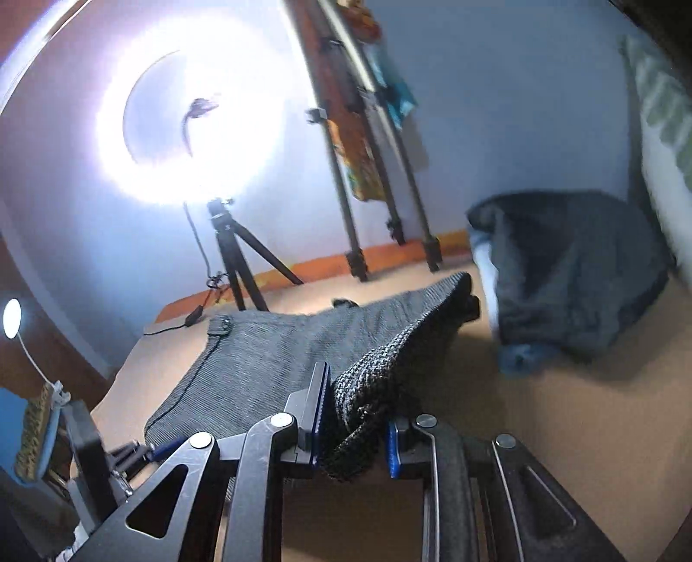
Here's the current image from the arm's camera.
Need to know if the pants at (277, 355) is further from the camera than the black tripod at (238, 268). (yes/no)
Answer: No
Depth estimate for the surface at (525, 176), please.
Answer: 34.0cm
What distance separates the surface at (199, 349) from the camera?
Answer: 41.3cm
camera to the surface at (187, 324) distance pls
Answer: 49.2cm
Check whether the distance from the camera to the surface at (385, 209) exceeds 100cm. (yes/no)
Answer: No
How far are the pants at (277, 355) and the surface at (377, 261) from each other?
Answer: 22.6cm
